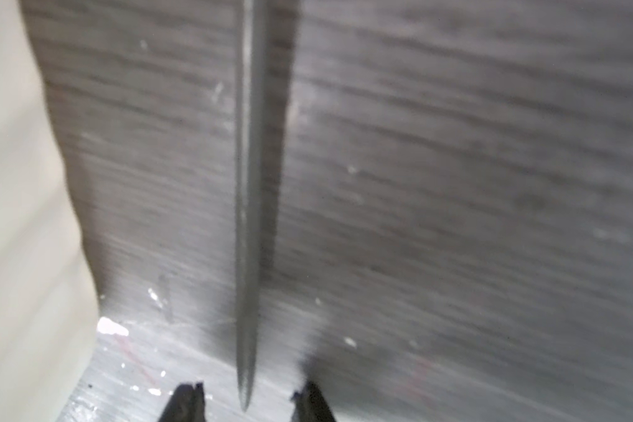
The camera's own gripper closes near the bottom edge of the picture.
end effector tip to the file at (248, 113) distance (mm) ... 69
